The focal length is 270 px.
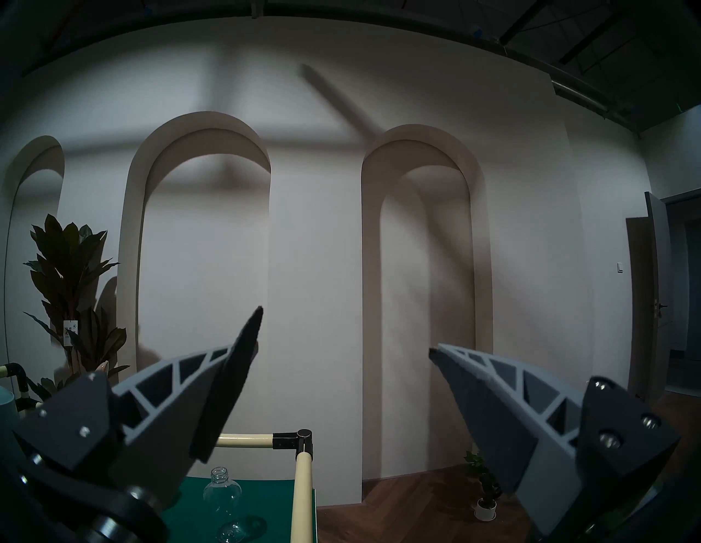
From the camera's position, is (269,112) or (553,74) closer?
(269,112)

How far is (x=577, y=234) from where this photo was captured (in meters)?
1.690

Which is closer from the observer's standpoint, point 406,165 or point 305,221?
point 305,221

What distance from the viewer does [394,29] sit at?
1610 mm

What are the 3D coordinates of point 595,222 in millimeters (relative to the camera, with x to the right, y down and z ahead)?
(2194, -428, 2000)

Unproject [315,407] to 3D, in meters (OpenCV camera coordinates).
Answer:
(-0.160, 0.709, 1.352)

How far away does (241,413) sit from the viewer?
144.1cm

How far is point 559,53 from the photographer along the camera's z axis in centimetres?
230.8

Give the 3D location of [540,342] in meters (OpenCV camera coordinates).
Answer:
(1.240, 0.452, 1.563)

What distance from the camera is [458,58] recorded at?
167.1 centimetres

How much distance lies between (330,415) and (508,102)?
93.51 inches

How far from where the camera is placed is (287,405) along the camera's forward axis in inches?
52.49

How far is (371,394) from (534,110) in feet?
7.689

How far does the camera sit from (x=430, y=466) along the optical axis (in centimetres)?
160.1

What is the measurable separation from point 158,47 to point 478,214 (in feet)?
7.821

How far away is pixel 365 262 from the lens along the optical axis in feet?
5.396

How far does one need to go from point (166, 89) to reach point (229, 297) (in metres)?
1.303

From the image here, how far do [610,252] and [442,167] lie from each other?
5.983ft

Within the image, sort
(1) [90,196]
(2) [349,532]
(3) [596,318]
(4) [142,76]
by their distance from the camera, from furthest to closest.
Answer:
1. (3) [596,318]
2. (4) [142,76]
3. (1) [90,196]
4. (2) [349,532]

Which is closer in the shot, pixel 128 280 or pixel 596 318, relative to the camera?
pixel 128 280

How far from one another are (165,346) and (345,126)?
1641 millimetres

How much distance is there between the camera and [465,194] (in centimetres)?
178.6

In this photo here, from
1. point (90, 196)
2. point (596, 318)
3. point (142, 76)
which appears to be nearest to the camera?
point (90, 196)
